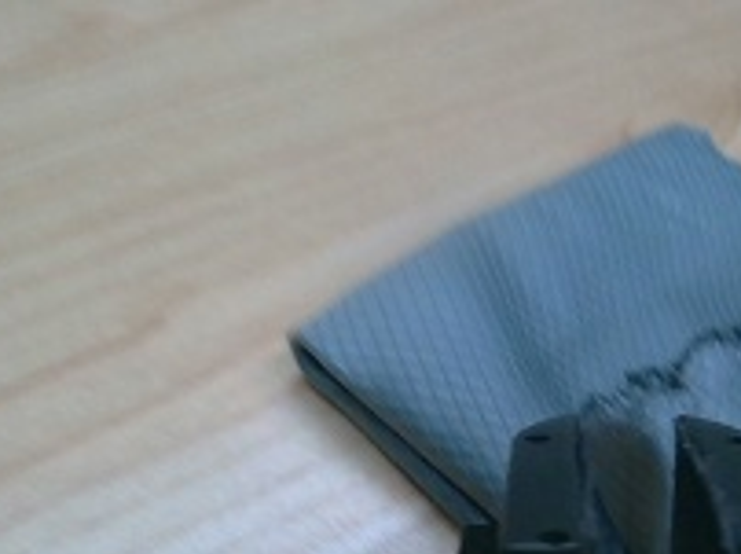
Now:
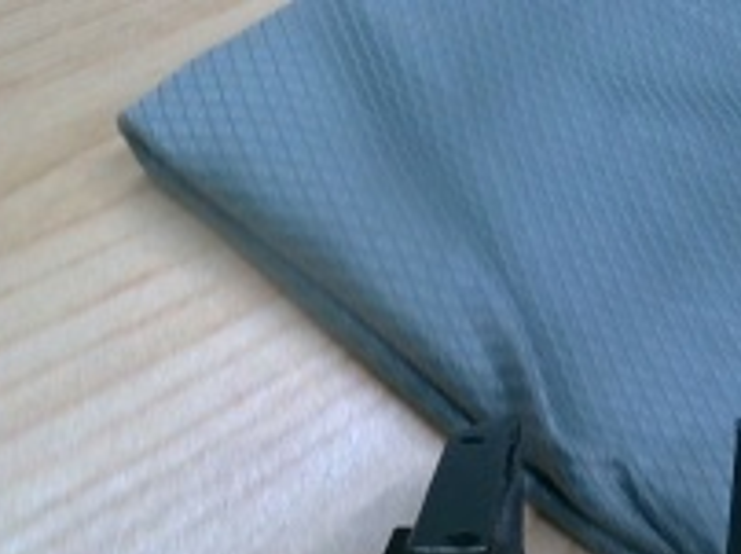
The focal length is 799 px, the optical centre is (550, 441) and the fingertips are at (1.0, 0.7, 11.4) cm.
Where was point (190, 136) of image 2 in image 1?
[360, 357]
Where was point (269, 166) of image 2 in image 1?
[429, 388]
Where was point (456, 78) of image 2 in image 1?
[570, 305]
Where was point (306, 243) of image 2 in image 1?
[459, 457]
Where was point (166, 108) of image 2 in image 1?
[338, 330]
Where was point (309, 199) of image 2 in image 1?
[465, 418]
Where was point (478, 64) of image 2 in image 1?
[588, 291]
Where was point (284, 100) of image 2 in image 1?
[440, 329]
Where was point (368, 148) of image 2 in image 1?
[511, 372]
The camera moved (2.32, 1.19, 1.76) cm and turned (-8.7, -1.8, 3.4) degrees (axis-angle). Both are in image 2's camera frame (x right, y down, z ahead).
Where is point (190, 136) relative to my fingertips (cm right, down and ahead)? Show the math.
Match in image 1: (360, 357)
Lens distortion: small
Corrected for the turn = (360, 357) rotated by (8.7, 1.8, -3.4) degrees = (373, 244)
Shift in x = 373 − 190 = 183 px
Pixels from centre = 373 − 550 = -177 px
Depth = (focal length × move right − pixels from centre × move ahead) / shift = (799 × 2.32 − (-177) × 1.76) / 183 = (1853.68 − (-311.52)) / 183 = 2165.2 / 183 = 11.8 cm
Right of the camera = (x − centre x) × depth / focal length = (190 − 550) × 11.8 / 799 = -5.3 cm
Down from the camera = (y − centre y) × depth / focal length = (136 − 441) × 11.8 / 799 = -4.5 cm
From the fingertips = (right, down, depth) − fingertips = (-5.3, -4.5, 11.8) − (1.0, 0.7, 11.4) = (-6.3, -5.2, 0.4) cm
Between the fingers? no
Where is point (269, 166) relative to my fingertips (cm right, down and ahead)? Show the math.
Match in image 1: (429, 388)
Lens distortion: small
Corrected for the turn = (429, 388) rotated by (8.7, 1.8, -3.4) degrees = (446, 271)
Shift in x = 446 − 269 = 177 px
Pixels from centre = 446 − 550 = -104 px
Depth = (focal length × move right − pixels from centre × move ahead) / shift = (799 × 2.32 − (-104) × 1.76) / 177 = (1853.68 − (-183.04)) / 177 = 2036.72 / 177 = 11.5 cm
Right of the camera = (x − centre x) × depth / focal length = (269 − 550) × 11.5 / 799 = -4.0 cm
Down from the camera = (y − centre y) × depth / focal length = (166 − 441) × 11.5 / 799 = -4.0 cm
From the fingertips = (right, down, depth) − fingertips = (-4.0, -4.0, 11.5) − (1.0, 0.7, 11.4) = (-5.0, -4.7, 0.1) cm
Between the fingers? no
